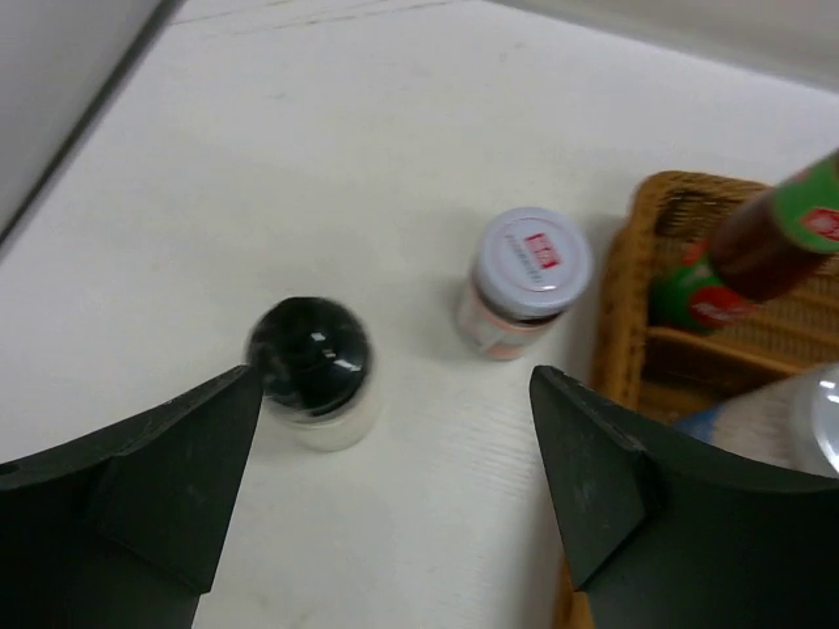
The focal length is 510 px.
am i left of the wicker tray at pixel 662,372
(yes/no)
Yes

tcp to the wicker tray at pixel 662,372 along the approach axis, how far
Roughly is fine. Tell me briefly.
About 10 cm.

